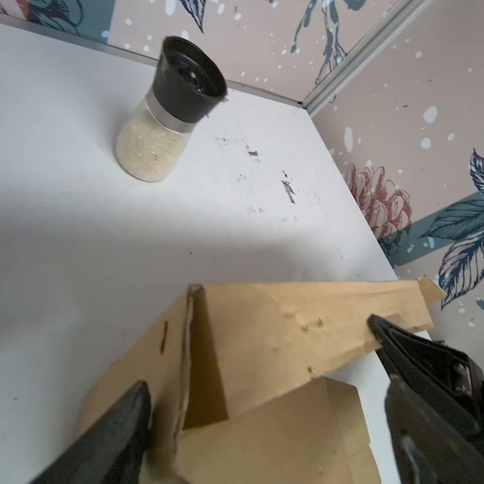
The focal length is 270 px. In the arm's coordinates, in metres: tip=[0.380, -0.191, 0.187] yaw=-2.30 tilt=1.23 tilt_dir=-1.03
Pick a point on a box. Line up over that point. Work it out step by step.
Box: at (280, 327)
Where the gripper would land: (248, 397)
Offset right in the picture: about 0.019 m
Offset up in the picture: about 0.029 m
Picture right, in the arm's axes = (cos(yaw), sin(yaw)) = (cos(-2.30), sin(-2.30)) = (-0.666, -0.746)
Picture up, in the arm's axes = (-sin(yaw), cos(yaw)) = (0.746, -0.666)
Move = offset right * picture right + offset up * picture up = 0.019 * (-0.666, -0.746) + 0.029 * (0.746, -0.666) = (0.009, -0.033) m
New position = tip + move = (0.380, -0.191) + (0.009, -0.033) = (0.389, -0.224) m
Length of the move = sqrt(0.009^2 + (-0.033)^2) = 0.034 m
Lined up already (within 0.02 m)? 0.034 >= 0.02, so no
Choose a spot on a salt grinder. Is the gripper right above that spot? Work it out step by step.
Salt grinder: at (166, 113)
Where the gripper would land: (248, 397)
Offset right in the picture: about -0.049 m
Offset up in the picture: about 0.217 m
Picture right, in the arm's axes = (cos(yaw), sin(yaw)) = (cos(-2.30), sin(-2.30)) = (-0.666, -0.746)
Picture up, in the arm's axes = (-sin(yaw), cos(yaw)) = (0.746, -0.666)
Move = offset right * picture right + offset up * picture up = -0.049 * (-0.666, -0.746) + 0.217 * (0.746, -0.666) = (0.195, -0.108) m
New position = tip + move = (0.380, -0.191) + (0.195, -0.108) = (0.575, -0.299) m
Length of the move = sqrt(0.195^2 + (-0.108)^2) = 0.223 m
Lined up (within 0.02 m)? 0.223 >= 0.02, so no
